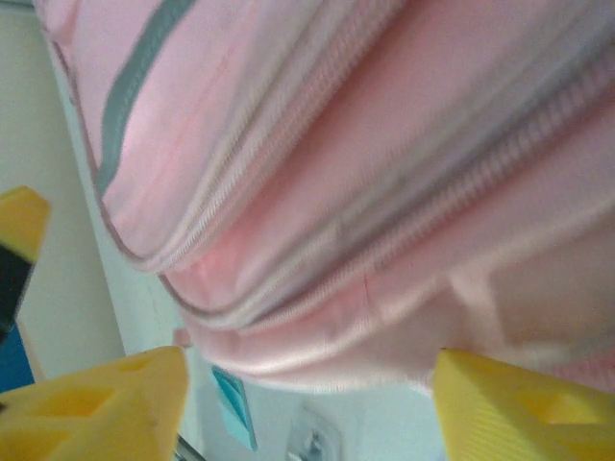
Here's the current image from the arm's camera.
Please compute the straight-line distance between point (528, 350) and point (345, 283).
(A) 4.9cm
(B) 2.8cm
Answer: A
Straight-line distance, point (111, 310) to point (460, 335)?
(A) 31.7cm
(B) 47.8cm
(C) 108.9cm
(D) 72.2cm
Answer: D
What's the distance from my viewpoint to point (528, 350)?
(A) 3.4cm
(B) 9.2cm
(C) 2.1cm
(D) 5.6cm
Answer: B
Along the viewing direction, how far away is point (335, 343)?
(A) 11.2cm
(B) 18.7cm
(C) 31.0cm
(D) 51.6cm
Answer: A
